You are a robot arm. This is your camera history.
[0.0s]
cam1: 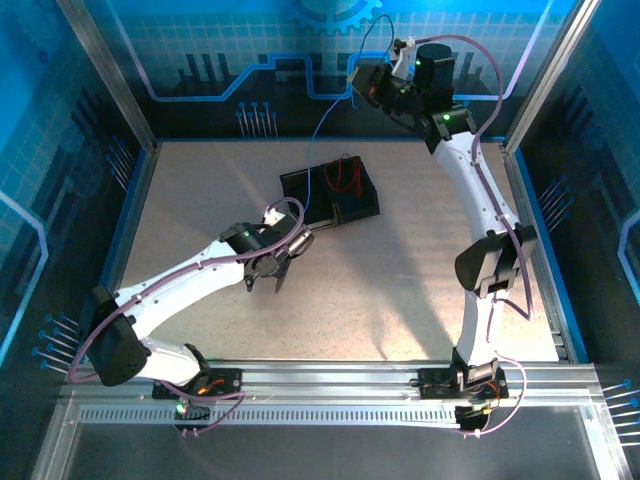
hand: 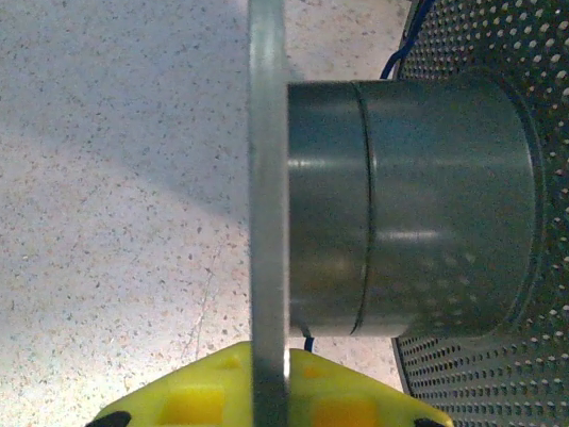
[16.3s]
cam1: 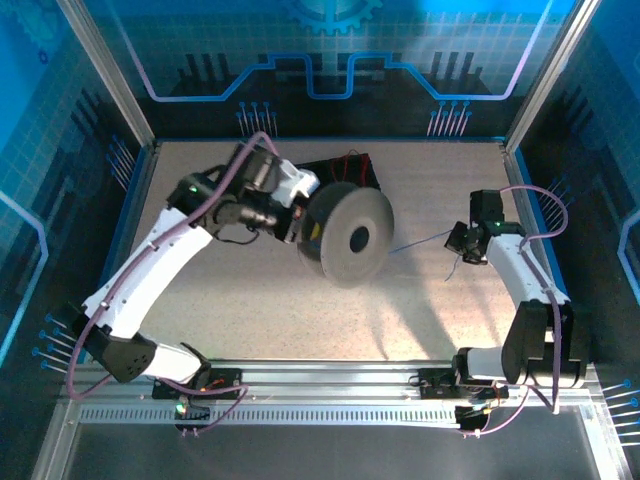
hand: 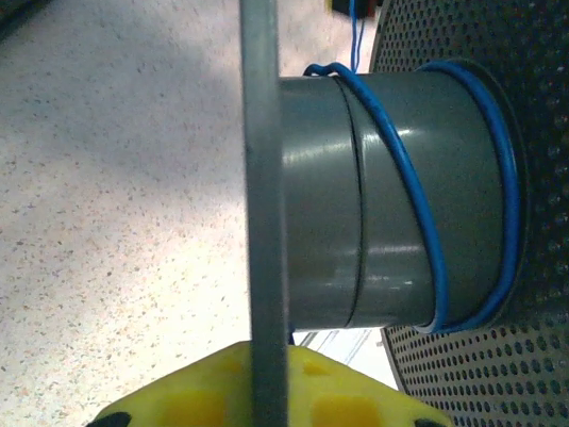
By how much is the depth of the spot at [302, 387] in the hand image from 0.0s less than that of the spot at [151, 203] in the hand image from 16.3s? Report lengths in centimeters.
31.4 centimeters
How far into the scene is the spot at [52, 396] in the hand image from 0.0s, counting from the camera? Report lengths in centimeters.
approx. 30.0 centimeters
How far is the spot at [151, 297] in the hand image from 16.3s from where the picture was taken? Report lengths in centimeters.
approx. 37.2 centimeters
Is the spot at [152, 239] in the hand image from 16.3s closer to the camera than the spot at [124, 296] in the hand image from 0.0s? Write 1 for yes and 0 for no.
0
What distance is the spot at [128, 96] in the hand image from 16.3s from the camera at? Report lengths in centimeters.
approx. 39.2 centimeters
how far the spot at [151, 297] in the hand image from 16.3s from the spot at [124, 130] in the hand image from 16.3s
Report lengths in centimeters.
approx. 15.8 centimeters
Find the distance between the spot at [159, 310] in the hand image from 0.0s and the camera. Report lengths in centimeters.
approx. 27.7 centimeters
